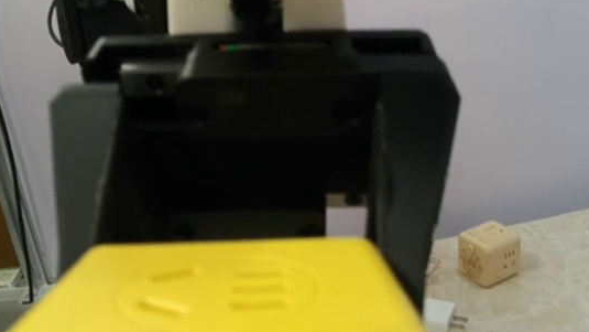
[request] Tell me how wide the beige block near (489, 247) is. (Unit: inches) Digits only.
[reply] 2.9
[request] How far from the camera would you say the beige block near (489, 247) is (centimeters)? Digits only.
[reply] 61.7
